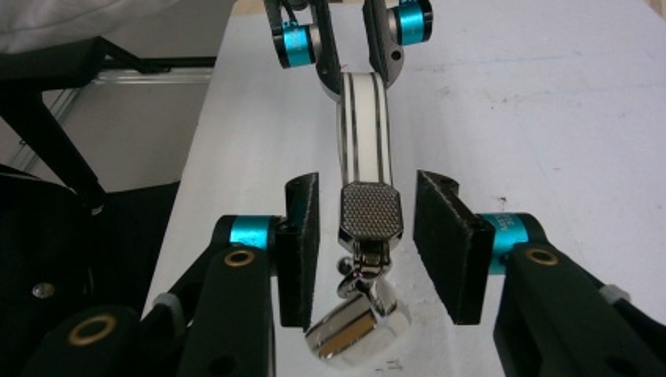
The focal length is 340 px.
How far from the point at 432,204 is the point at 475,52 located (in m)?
0.338

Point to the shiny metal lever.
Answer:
(357,322)

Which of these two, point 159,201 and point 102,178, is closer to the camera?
point 159,201

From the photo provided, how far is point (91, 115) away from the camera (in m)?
1.320

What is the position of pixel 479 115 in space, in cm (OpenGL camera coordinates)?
(13.5, 6.6, -31.3)

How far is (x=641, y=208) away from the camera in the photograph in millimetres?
249

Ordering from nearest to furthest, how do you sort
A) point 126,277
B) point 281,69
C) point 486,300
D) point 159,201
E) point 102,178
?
1. point 486,300
2. point 281,69
3. point 126,277
4. point 159,201
5. point 102,178

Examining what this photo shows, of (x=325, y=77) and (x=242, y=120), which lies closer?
(x=325, y=77)

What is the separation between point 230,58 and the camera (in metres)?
0.388

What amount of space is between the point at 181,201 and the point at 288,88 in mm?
155

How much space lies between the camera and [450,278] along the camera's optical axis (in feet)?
0.265

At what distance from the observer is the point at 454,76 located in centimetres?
34.6

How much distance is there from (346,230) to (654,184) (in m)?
0.299

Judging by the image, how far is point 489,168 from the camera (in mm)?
277

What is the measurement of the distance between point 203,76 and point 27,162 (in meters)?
0.688

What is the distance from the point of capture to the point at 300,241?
0.072 metres

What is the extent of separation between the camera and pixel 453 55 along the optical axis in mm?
366

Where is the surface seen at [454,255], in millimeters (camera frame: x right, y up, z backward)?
(28, -15, -78)
